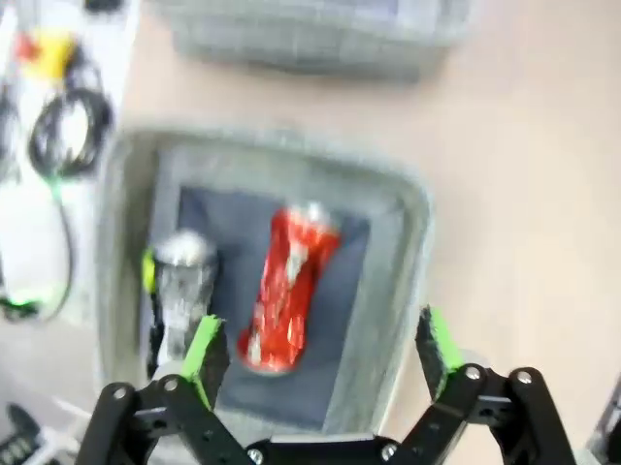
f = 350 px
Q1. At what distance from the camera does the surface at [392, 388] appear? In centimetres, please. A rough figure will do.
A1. 22 centimetres

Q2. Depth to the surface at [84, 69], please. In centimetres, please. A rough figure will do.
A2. 41 centimetres

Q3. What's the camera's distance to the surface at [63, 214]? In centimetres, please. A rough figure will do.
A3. 44 centimetres

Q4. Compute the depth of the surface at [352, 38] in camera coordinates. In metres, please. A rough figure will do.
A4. 0.18 metres

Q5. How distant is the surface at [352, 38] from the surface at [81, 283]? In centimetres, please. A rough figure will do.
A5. 52 centimetres

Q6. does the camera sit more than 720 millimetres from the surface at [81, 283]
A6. no

